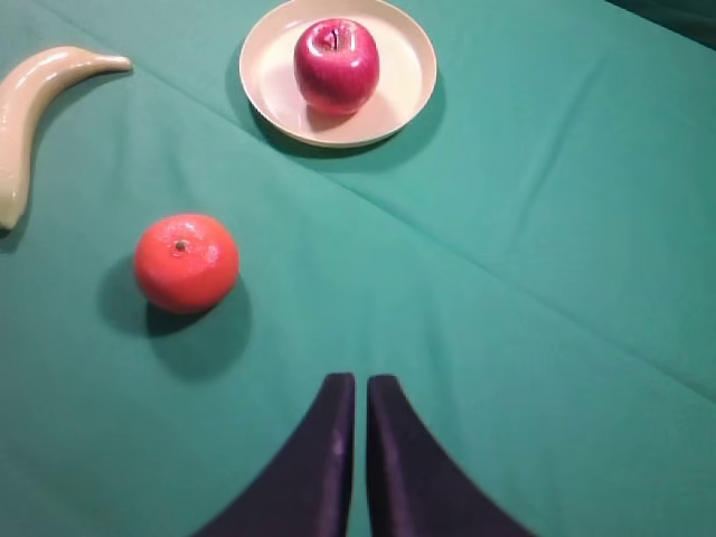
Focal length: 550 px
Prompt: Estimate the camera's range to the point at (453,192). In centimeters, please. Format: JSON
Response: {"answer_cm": 48.7}

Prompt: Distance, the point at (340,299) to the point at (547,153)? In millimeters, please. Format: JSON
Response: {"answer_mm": 237}

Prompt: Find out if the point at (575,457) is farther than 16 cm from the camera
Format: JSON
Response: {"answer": true}

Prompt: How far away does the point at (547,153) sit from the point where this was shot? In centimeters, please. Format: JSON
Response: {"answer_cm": 50.8}

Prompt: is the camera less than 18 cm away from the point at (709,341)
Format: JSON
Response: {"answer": false}

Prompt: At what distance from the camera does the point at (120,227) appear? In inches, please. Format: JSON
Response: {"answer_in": 18.2}

